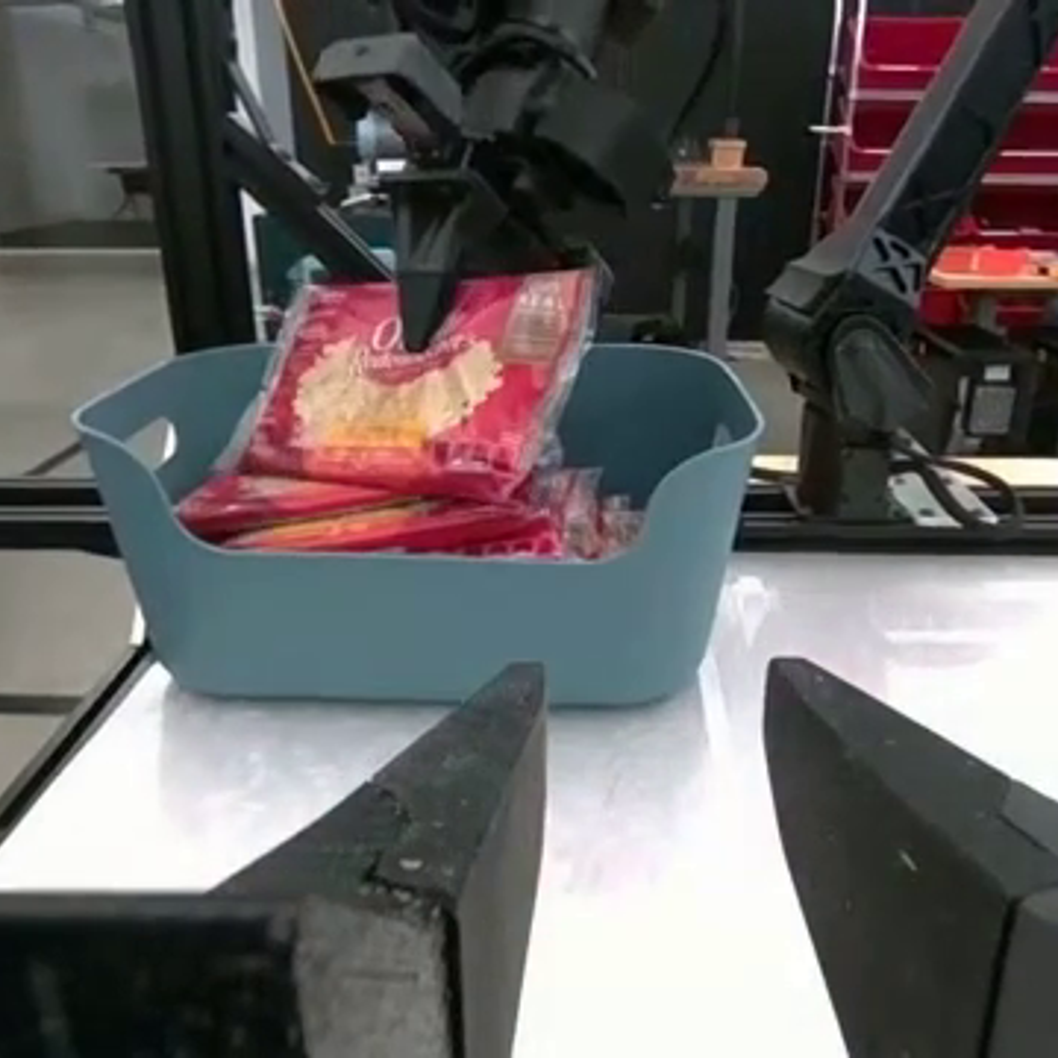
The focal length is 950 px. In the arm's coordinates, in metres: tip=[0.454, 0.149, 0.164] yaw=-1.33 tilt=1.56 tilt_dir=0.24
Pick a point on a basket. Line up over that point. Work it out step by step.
Basket: at (424, 601)
Where the gripper would land: below the image
Gap right in the image ~ -0.066 m
Gap up in the image ~ 0.228 m
Image right, in the arm's axes = (cos(yaw), sin(yaw)) = (cos(-1.33), sin(-1.33)) = (0.238, -0.971)
Image up, in the arm's axes = (-sin(yaw), cos(yaw)) = (0.971, 0.238)
Move = gap right * image right + gap up * image up = -0.066 * (0.238, -0.971) + 0.228 * (0.971, 0.238) = (0.206, 0.118) m
Goal = tip + move = (0.454, 0.149) + (0.206, 0.118) = (0.660, 0.267) m
Distance to move = sqrt(0.206**2 + 0.118**2) = 0.237 m
Lined up before moving (within 0.02 m)? 0.237 >= 0.02, so no
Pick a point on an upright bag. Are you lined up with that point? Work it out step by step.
Upright bag: at (409, 371)
Where the gripper would land: below the image
Gap right in the image ~ -0.076 m
Gap up in the image ~ 0.309 m
Image right, in the arm's axes = (cos(yaw), sin(yaw)) = (cos(-1.33), sin(-1.33)) = (0.238, -0.971)
Image up, in the arm's axes = (-sin(yaw), cos(yaw)) = (0.971, 0.238)
Move = gap right * image right + gap up * image up = -0.076 * (0.238, -0.971) + 0.309 * (0.971, 0.238) = (0.282, 0.147) m
Goal = tip + move = (0.454, 0.149) + (0.282, 0.147) = (0.736, 0.296) m
Distance to move = sqrt(0.282**2 + 0.147**2) = 0.318 m
Lined up (within 0.02 m)? 0.318 >= 0.02, so no
